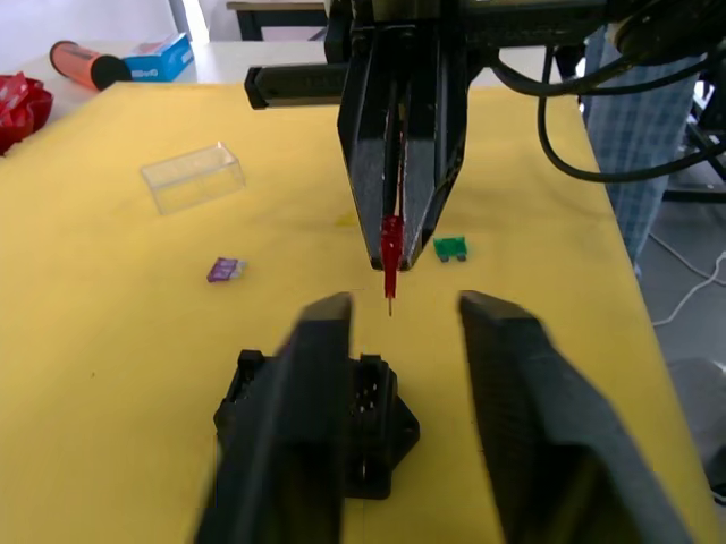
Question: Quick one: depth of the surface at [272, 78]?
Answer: 16.1 cm

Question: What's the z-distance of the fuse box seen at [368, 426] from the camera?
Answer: 15.6 cm

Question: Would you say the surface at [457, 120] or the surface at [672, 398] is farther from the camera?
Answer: the surface at [672, 398]

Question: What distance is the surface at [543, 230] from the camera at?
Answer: 26.9 cm

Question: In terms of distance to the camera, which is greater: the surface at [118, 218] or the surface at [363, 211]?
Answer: the surface at [118, 218]

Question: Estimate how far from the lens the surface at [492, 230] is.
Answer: 27.2 cm

